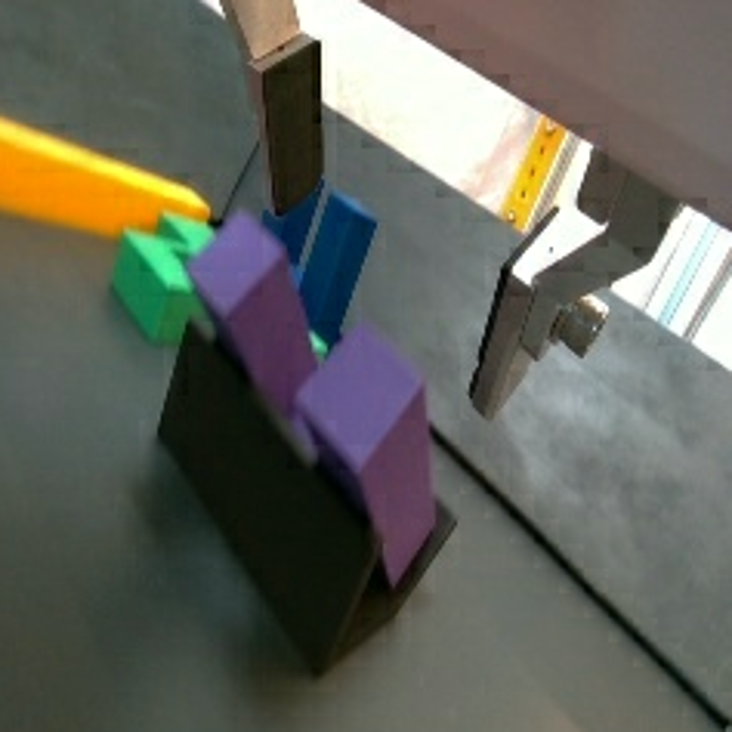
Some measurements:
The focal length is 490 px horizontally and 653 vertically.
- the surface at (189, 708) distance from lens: 5.7 inches
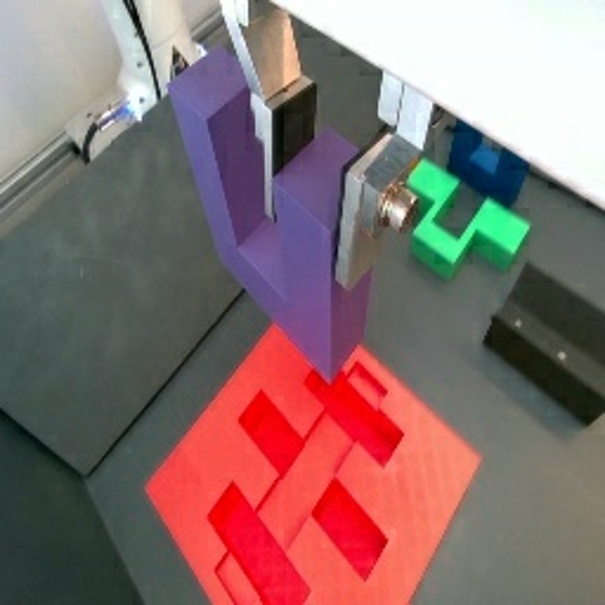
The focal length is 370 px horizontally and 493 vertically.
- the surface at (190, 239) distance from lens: 18.7 inches
